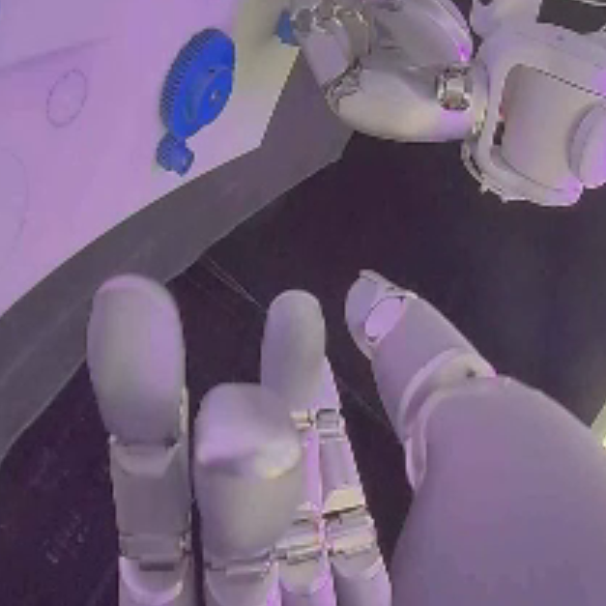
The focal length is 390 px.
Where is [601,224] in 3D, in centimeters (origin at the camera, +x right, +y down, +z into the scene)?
(90.6, -26.0, 100.8)

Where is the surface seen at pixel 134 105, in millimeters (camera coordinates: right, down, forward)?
(-103, -97, 228)

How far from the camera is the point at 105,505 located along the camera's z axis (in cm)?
74.7

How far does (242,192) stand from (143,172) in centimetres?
21.9

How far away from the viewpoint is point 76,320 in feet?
0.96

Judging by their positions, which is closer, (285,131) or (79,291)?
(79,291)

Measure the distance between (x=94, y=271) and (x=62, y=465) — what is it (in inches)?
23.54

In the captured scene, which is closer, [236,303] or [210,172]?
[210,172]

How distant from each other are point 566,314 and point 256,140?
1.13 m

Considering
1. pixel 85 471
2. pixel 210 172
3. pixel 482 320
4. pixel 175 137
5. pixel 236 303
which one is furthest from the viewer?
pixel 482 320

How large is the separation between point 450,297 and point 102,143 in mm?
1084

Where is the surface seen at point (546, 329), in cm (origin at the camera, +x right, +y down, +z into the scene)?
(78.5, 3.4, 111.8)

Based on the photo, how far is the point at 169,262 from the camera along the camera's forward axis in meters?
0.41

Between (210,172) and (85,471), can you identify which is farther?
(85,471)

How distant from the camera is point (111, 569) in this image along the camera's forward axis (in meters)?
0.69

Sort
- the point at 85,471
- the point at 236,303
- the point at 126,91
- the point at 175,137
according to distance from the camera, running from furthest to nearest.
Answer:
the point at 236,303, the point at 85,471, the point at 175,137, the point at 126,91

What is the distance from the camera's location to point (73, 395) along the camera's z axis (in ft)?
2.62

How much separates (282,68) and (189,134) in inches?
5.64

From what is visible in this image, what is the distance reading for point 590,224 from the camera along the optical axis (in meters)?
1.02

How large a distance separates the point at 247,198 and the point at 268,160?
0.150ft

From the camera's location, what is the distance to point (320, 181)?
3.617 feet

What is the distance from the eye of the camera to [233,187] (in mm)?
457

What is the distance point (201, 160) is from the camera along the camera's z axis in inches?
13.78
